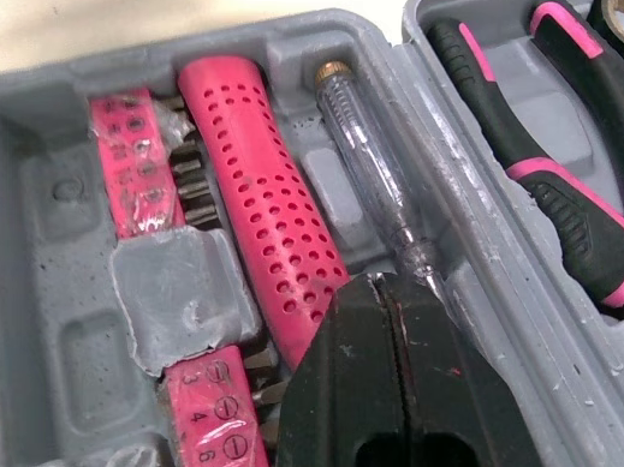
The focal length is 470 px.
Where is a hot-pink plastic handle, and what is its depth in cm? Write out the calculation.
Pixel: (265, 221)
Endpoints: (230, 220), (308, 189)
Apparent size = sqrt((308 - 230)^2 + (220 - 189)^2) = 84 px
Real size ≈ 2.0 cm
Depth = focal length * real size / apparent size = 470 * 2.0 / 84 = 11.2 cm
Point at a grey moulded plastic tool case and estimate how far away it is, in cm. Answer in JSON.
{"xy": [70, 360], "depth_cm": 10.3}
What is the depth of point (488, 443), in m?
0.056
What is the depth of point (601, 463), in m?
0.093
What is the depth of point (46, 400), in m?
0.099
